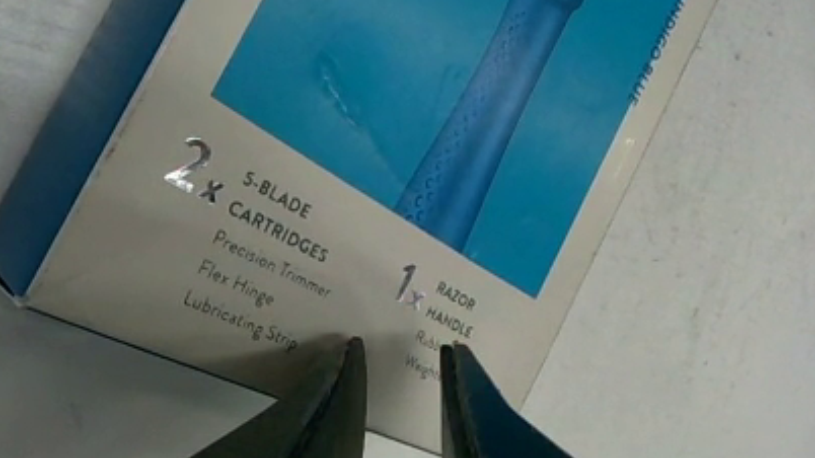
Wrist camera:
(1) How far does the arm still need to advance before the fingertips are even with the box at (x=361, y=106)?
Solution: 1.1 in in the pointing direction.
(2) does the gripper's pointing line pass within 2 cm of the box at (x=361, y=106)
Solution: No.
